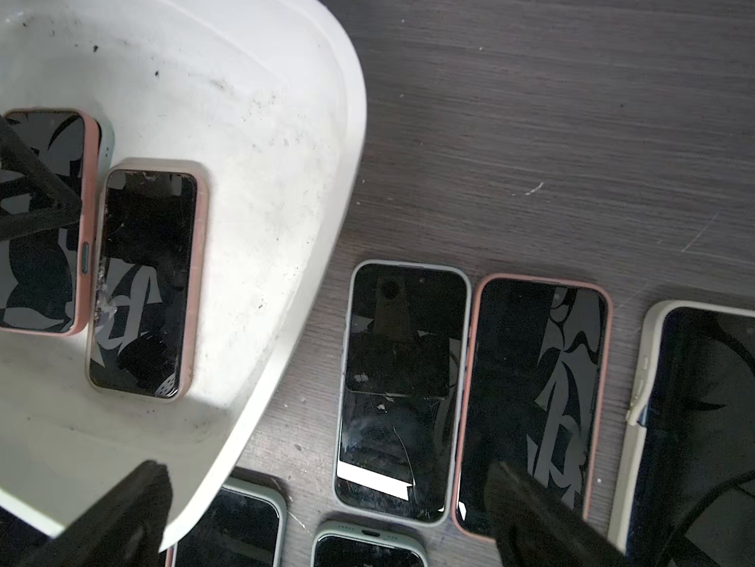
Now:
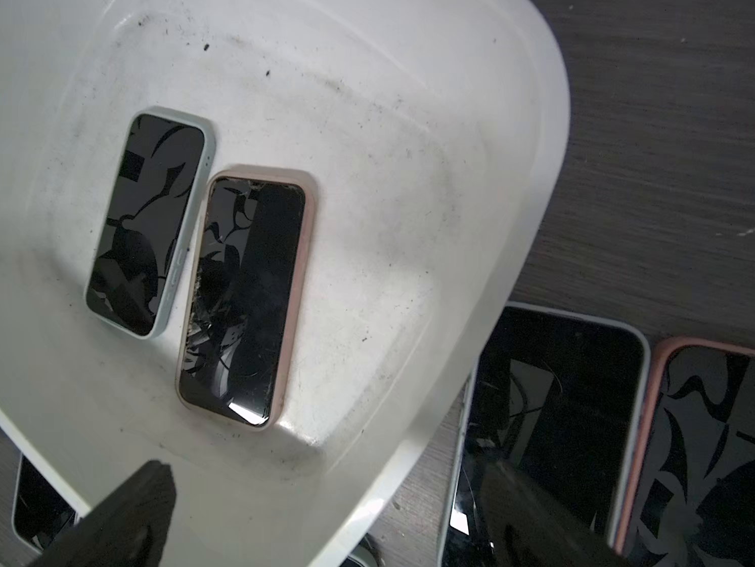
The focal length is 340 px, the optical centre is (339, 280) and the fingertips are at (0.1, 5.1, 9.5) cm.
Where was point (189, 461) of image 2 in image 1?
[103, 439]
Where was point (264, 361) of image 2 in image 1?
[170, 337]
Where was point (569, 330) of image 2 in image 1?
[415, 278]
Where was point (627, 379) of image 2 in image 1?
[457, 310]
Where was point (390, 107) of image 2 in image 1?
[267, 102]
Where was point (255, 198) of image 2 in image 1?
[150, 188]
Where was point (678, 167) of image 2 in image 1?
[484, 145]
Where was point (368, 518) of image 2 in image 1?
[239, 446]
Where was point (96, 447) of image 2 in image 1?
[6, 439]
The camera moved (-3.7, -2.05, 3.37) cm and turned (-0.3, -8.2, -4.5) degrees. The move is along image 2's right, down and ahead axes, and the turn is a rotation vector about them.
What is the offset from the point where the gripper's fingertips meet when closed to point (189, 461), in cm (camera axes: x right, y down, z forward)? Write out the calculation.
Match in image 1: (103, 439)
Lens distortion: small
With the camera's turn undone = (103, 439) rotated by (0.3, 8.2, 4.5) degrees = (159, 408)
Disparity in y = 408 - 461 = -53 px
Pixels from centre = 408 - 280 = 128 px
Depth = (focal length × move down - pixels from centre × move ahead) / disparity = (340 × (-2.05) - 128 × 3.37) / (-53) = (-697 - 431.36) / (-53) = -1128.36 / (-53) = 21.3 cm
Right of the camera ≈ -9.4 cm
Down from the camera ≈ 10.6 cm
Offset = (right, down, depth) - fingertips = (-9.4, 10.6, 21.3) - (0.1, 5.1, 9.5) = (-9.5, 5.5, 11.8) cm
Would closing now pinch that exact spot? no
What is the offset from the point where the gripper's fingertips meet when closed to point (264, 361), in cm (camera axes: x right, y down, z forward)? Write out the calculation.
Match in image 1: (170, 337)
Lens distortion: small
With the camera's turn undone = (170, 337) rotated by (0.3, 8.2, 4.5) degrees = (224, 321)
Disparity in x = 224 - 264 = -40 px
Pixels from centre = 224 - 339 = -115 px
Depth = (focal length × move right - pixels from centre × move ahead) / disparity = (340 × (-3.7) - (-115) × 3.37) / (-40) = (-1258 - (-387.55)) / (-40) = -870.45 / (-40) = 21.8 cm
Right of the camera ≈ -4.8 cm
Down from the camera ≈ 4.8 cm
Offset = (right, down, depth) - fingertips = (-4.8, 4.8, 21.8) - (0.1, 5.1, 9.5) = (-4.9, -0.3, 12.3) cm
Would closing now pinch that exact spot? no
